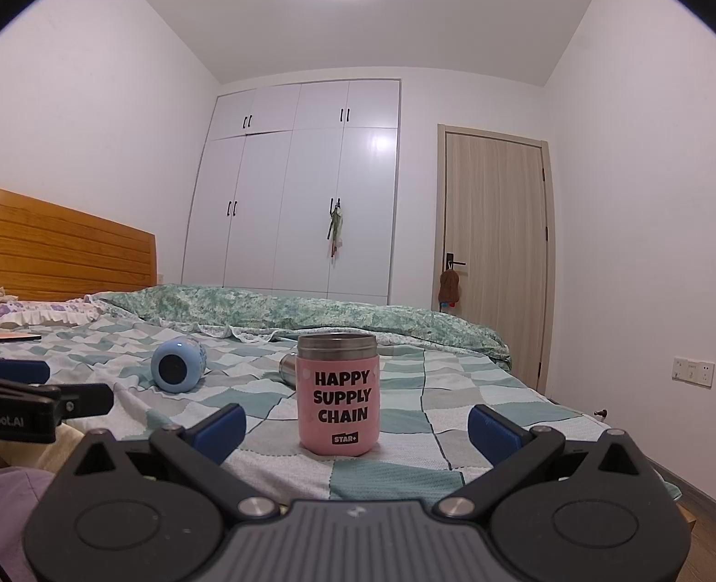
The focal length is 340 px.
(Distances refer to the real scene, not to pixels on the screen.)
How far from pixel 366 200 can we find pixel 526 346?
156.7 cm

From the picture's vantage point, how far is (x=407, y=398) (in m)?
0.51

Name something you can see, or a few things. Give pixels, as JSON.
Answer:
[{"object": "wooden headboard", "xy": [59, 252]}]

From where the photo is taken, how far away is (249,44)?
7.313 feet

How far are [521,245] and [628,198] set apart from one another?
3.236 feet

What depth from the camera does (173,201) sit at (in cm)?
242.1

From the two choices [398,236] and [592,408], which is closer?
[592,408]

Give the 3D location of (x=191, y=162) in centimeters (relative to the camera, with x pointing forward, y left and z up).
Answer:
(256.2, 142.5, 114.6)

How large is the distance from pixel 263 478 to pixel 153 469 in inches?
6.14

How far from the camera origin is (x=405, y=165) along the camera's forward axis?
243.0 centimetres

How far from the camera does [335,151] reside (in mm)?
2506

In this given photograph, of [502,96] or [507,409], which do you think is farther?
[502,96]

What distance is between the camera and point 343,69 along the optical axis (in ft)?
8.43

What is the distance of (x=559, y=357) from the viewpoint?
6.811ft

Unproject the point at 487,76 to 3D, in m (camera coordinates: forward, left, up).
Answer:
(2.408, -1.110, 1.908)

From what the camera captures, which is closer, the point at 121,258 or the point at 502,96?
the point at 121,258

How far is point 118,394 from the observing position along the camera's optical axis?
315 millimetres

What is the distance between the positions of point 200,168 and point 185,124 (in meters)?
0.44
